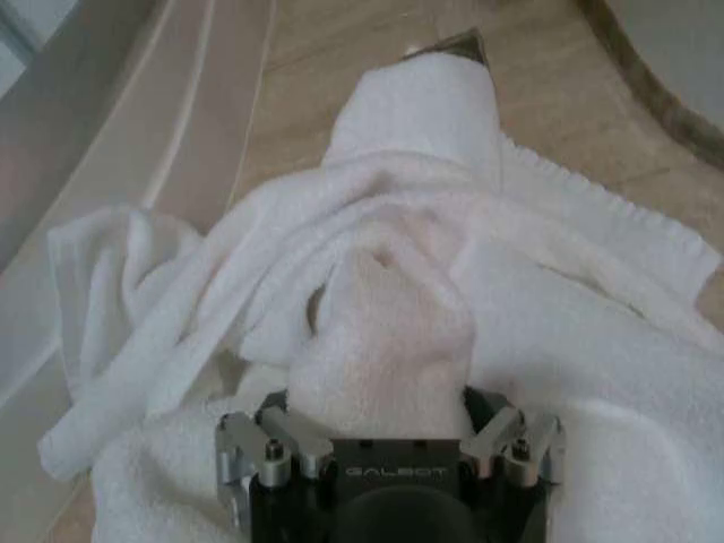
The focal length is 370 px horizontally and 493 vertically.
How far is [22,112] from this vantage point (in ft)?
0.928

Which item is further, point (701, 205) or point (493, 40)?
point (493, 40)

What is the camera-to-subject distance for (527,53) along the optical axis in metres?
0.364

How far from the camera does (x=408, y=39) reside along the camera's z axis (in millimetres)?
439

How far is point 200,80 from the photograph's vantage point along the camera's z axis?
0.423 m

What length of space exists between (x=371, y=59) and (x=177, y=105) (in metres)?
0.221

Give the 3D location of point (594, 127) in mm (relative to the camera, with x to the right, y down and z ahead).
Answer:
(185, -91, 300)

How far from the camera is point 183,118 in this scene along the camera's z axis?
0.398 m

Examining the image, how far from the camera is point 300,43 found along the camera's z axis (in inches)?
19.11

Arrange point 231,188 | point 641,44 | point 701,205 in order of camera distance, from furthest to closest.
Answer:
point 231,188
point 641,44
point 701,205

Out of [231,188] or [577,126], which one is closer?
[577,126]

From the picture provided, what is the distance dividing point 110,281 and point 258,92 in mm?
251

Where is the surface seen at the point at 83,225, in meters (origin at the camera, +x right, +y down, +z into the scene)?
(-0.239, -0.032, 0.309)

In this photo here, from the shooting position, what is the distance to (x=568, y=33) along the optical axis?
357mm

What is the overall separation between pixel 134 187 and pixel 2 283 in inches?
4.36

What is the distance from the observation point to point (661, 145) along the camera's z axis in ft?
0.902

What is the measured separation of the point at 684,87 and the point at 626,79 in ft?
0.176
